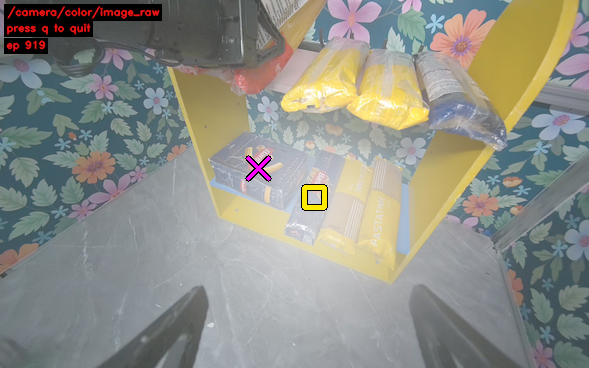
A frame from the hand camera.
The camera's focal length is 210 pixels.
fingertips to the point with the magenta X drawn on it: 16 inches
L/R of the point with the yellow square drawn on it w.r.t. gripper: right
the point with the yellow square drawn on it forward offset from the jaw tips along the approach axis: 13 inches
